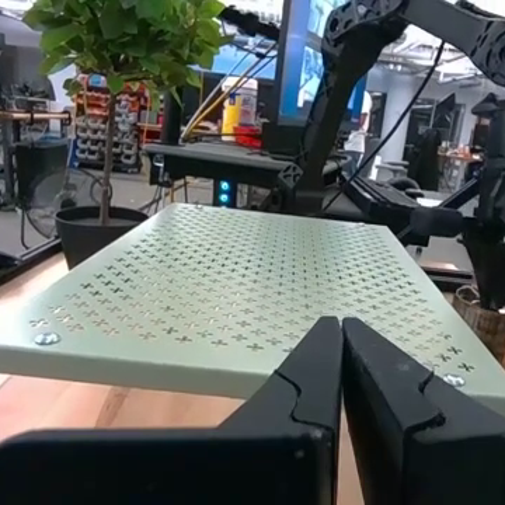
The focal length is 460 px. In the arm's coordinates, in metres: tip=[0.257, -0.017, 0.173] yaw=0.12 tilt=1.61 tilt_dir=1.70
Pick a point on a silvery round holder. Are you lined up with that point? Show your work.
Silvery round holder: pixel (498, 324)
Where the gripper would land if lowered straight down: (315, 503)
Offset right in the picture ≈ 0.219 m
Offset up in the picture ≈ 0.345 m
Picture right, in the arm's axes = (cos(yaw), sin(yaw)) = (cos(0.12), sin(0.12)) = (0.993, 0.120)
Picture up, in the arm's axes = (-sin(yaw), cos(yaw)) = (-0.120, 0.993)
Move = offset right * picture right + offset up * picture up = 0.219 * (0.993, 0.120) + 0.345 * (-0.120, 0.993) = (0.176, 0.369) m
New position = tip + move = (0.257, -0.017) + (0.176, 0.369) = (0.433, 0.352) m
Length of the move = sqrt(0.176^2 + 0.369^2) = 0.409 m
Lined up (within 0.02 m)? 0.409 >= 0.02, so no
